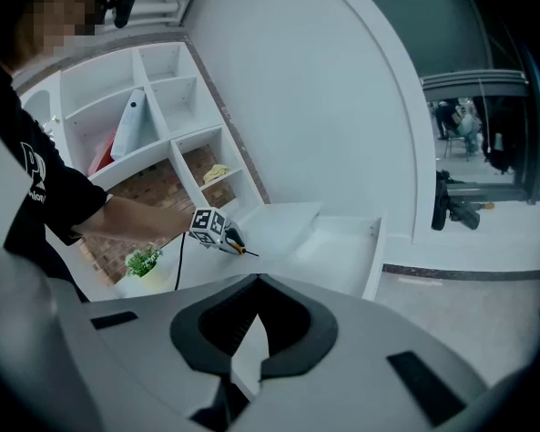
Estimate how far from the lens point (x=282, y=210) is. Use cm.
63.7 cm
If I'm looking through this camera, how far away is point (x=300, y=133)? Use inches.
27.2 in
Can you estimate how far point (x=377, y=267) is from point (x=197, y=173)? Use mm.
964 mm
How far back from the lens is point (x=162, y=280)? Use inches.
18.0 in
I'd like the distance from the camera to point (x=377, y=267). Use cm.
24.3 cm
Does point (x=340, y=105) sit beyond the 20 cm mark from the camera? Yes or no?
yes
